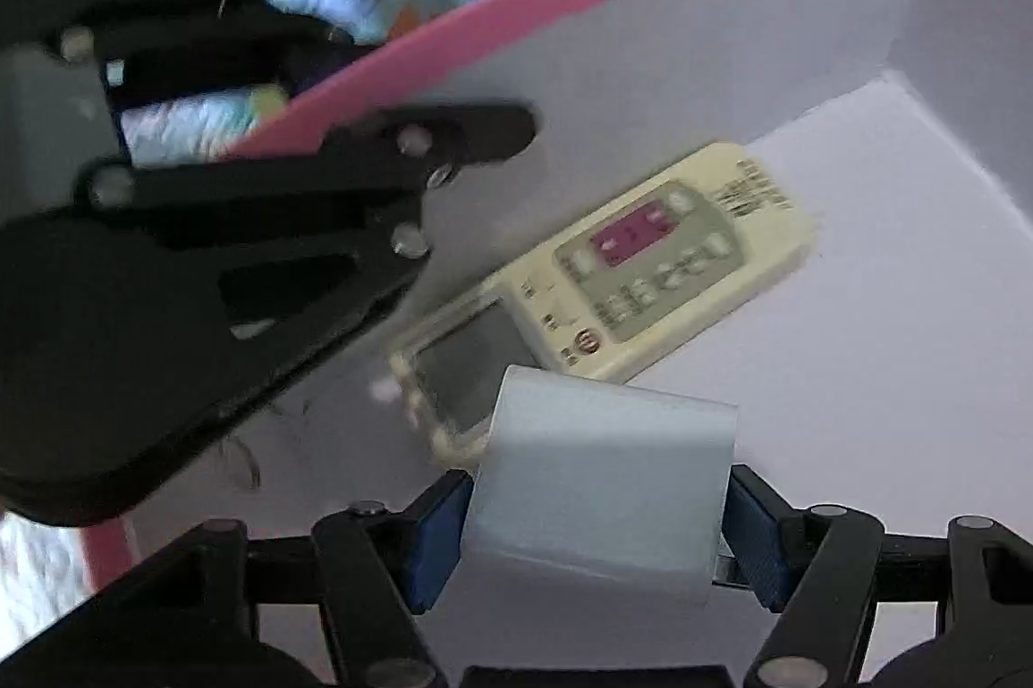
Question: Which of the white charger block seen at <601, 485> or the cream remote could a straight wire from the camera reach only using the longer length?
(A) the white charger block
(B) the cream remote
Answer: B

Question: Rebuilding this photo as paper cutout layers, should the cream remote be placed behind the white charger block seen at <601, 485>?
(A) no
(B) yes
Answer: B

